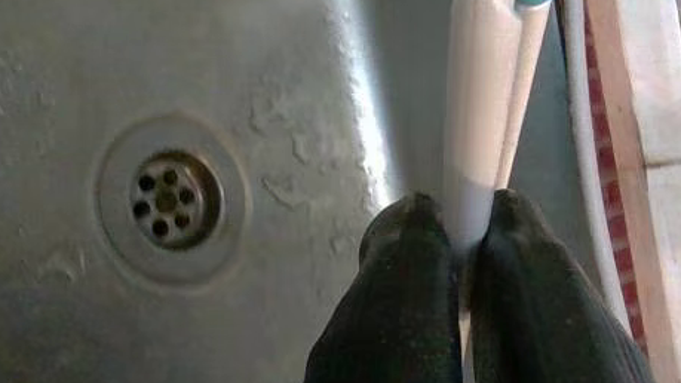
In reality, the sink drain at (172,189) is 3.3 inches wide.
The range from the camera to the sink drain at (172,189) is 11.9 inches.
